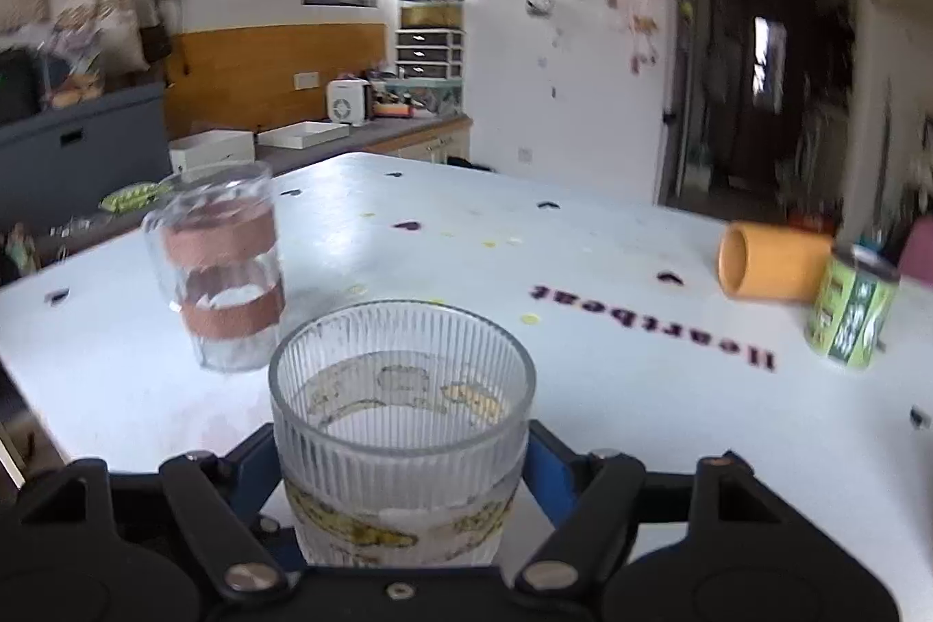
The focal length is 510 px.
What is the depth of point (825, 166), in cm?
237.8
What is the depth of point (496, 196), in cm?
69.8
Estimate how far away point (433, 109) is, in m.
2.68
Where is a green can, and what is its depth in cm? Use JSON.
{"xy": [830, 327], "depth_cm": 32.2}
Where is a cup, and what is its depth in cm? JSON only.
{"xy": [400, 405], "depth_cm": 15.2}
